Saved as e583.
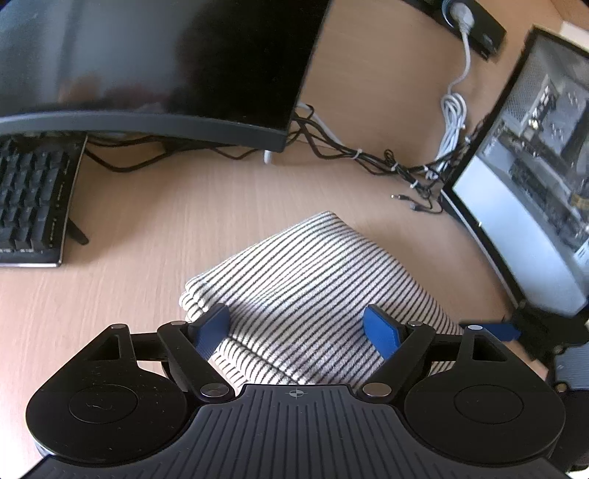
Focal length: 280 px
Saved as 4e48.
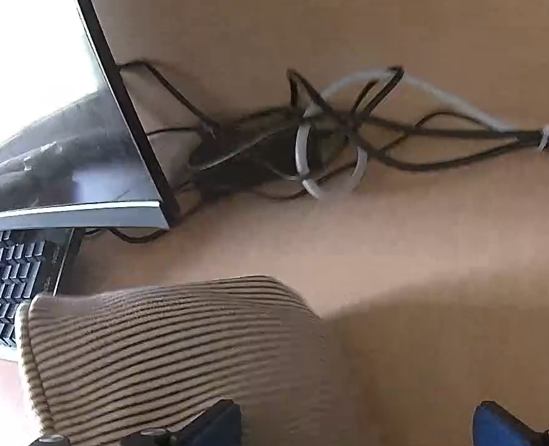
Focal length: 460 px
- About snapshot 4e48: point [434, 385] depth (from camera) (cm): 20.0
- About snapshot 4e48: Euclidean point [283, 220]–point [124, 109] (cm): 15.8
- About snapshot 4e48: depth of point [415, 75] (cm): 32.6
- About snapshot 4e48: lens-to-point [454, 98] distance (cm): 32.1
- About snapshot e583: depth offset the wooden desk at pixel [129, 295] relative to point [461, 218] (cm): -25.6
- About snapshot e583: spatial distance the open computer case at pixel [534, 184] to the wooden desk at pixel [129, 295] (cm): 51.9
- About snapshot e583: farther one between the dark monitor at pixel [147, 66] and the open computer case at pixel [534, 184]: open computer case
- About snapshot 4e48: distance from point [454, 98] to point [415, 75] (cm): 3.4
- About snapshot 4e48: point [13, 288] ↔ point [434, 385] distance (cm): 37.1
